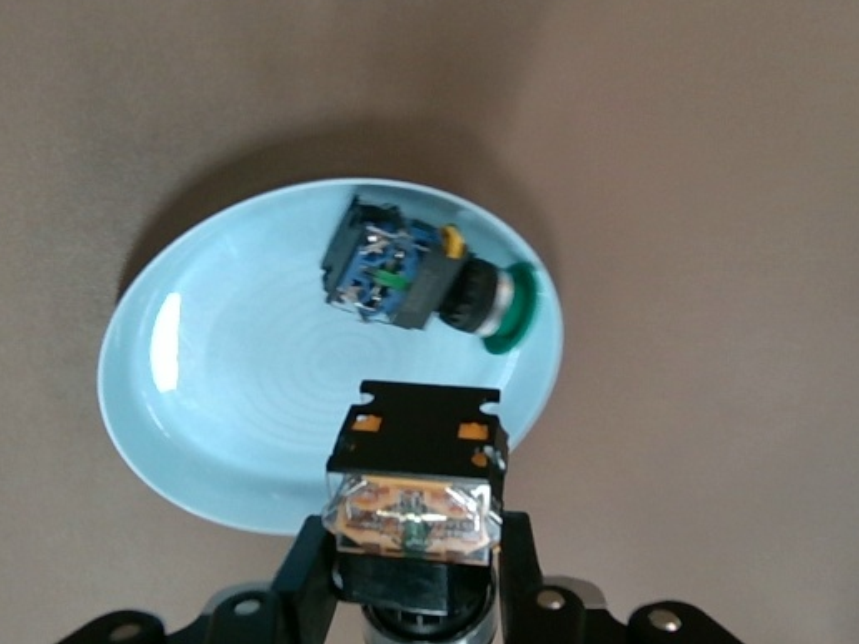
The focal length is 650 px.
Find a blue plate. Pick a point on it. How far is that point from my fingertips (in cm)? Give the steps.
Where the fingertips would meet: at (417, 549), depth: about 16.4 cm
Blue plate: at (232, 373), depth: about 26.4 cm
Forward = object depth - fingertip depth = 26.4 - 16.4 = 10.0 cm
Right of the fingertips: about -8.2 cm
Down from the fingertips: about -3.4 cm
Total distance = sqrt(forward^2 + right^2 + down^2) = sqrt(10.0^2 + (-8.2)^2 + (-3.4)^2) = 13.4 cm
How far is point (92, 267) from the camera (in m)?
0.226
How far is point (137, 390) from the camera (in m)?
0.251
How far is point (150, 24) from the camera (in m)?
0.189
